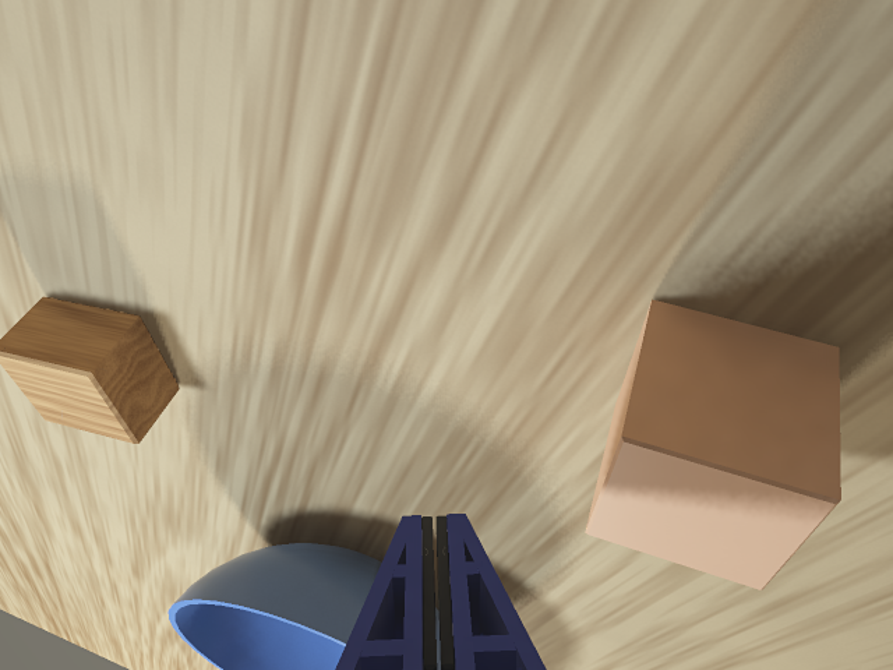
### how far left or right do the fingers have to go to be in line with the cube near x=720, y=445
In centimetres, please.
Estimate: 5.2 centimetres to the right.

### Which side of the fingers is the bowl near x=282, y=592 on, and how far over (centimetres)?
Probably 5.3 centimetres to the left.

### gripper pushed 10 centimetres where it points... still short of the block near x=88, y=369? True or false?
False.

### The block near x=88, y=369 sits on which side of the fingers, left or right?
Left, I think.

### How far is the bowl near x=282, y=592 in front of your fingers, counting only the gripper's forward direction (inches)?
3.4 inches or so.

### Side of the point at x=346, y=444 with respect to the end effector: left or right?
Pretty sure it's left.

